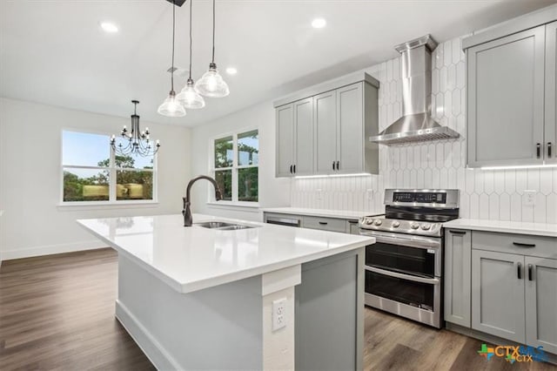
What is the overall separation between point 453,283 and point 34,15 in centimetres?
422

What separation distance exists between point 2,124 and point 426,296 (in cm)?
645

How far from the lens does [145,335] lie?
2186 mm

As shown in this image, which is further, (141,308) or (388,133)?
(388,133)

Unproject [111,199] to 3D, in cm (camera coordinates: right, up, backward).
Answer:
(-337, -29, -591)

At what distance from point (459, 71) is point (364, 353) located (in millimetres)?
2714

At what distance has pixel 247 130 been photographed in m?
5.45

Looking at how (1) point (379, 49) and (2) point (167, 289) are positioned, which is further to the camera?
(1) point (379, 49)

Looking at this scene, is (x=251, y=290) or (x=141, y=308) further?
(x=141, y=308)

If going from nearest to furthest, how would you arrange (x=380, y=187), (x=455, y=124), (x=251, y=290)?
1. (x=251, y=290)
2. (x=455, y=124)
3. (x=380, y=187)

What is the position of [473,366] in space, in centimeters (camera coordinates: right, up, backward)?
(134, -123, -200)

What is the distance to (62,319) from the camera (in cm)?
271

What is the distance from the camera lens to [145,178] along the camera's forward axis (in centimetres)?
644

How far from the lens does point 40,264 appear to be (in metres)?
4.57

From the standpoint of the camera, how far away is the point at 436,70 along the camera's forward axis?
3045 millimetres

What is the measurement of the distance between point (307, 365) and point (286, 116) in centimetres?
333

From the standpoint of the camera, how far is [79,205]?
18.0 feet

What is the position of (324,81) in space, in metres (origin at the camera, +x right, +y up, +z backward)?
(0.62, 1.42, -3.99)

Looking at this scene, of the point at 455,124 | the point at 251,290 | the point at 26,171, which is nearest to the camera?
the point at 251,290

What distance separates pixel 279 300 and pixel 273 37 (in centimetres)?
254

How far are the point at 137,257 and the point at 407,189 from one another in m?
2.85

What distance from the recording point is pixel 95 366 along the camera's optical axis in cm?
201

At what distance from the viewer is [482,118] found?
249 cm
